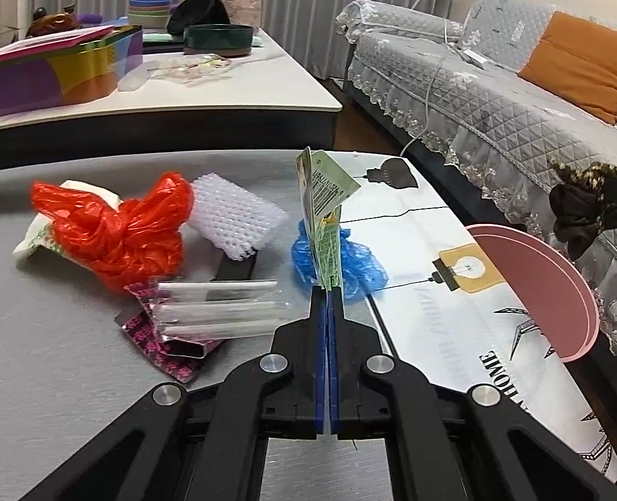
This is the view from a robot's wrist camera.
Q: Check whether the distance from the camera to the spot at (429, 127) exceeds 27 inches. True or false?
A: True
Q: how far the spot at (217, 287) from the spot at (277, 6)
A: 85 inches
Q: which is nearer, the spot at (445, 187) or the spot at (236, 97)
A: The spot at (236, 97)
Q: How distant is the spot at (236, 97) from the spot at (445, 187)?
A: 33 inches
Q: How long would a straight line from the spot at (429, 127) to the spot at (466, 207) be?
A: 12 inches
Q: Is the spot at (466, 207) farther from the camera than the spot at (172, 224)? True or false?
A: True
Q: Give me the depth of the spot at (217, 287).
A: 9 inches
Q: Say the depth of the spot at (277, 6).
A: 68 inches
